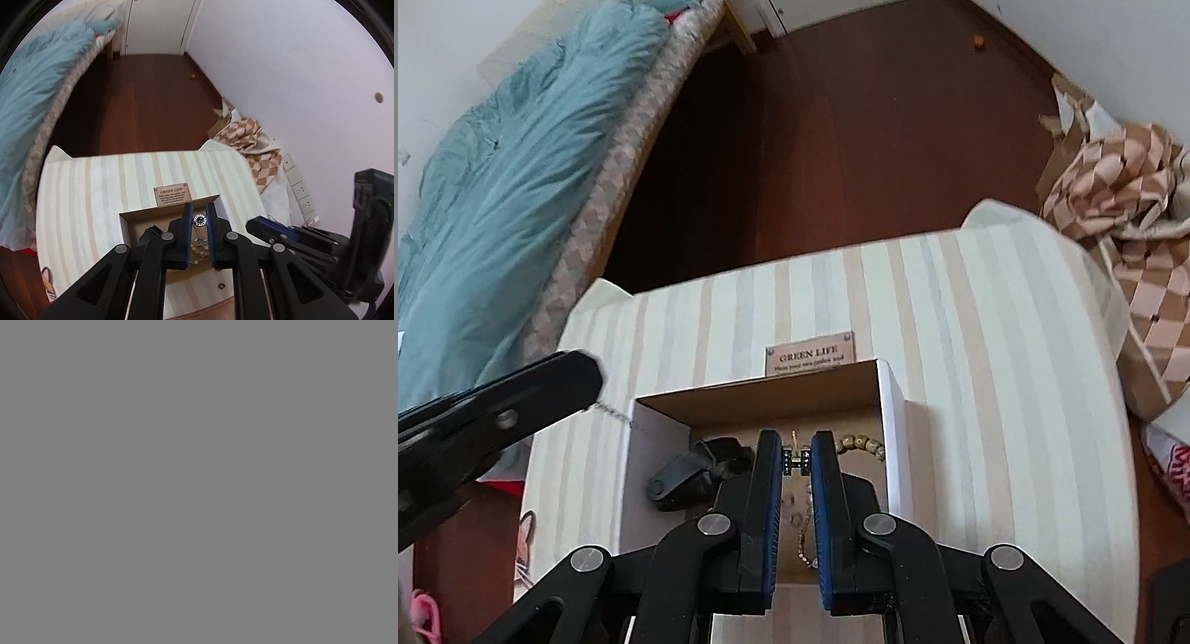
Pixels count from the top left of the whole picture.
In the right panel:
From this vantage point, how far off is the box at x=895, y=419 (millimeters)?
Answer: 212 millimeters
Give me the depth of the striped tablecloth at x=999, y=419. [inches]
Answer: 9.6 inches
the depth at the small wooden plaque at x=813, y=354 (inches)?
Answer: 12.7 inches
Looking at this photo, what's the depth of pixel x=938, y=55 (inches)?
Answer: 49.7 inches
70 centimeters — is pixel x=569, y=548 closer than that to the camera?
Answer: Yes
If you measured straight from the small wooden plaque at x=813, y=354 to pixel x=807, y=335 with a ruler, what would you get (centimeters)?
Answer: 1.9 centimeters
